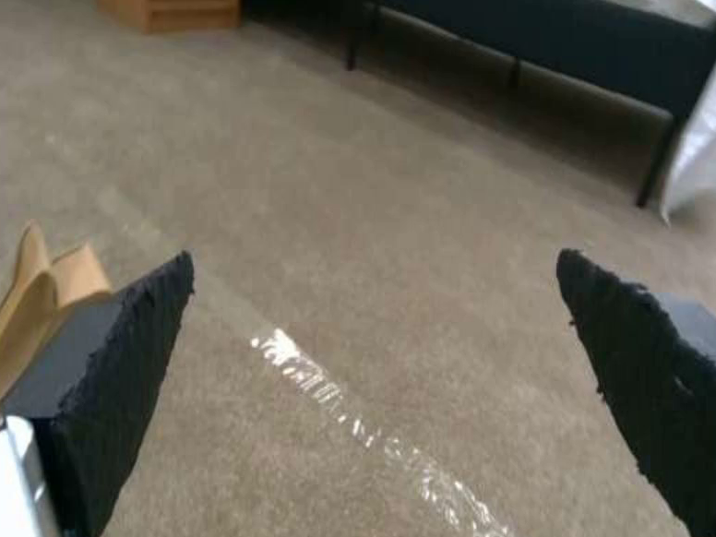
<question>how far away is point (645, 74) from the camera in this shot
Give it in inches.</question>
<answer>approx. 44.5 in</answer>
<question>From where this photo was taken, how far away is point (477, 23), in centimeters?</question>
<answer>approx. 134.3 cm</answer>
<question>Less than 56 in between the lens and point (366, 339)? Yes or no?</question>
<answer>yes</answer>
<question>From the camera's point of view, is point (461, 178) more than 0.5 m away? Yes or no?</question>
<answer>yes</answer>
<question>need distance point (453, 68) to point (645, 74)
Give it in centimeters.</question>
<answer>approx. 87.1 cm</answer>
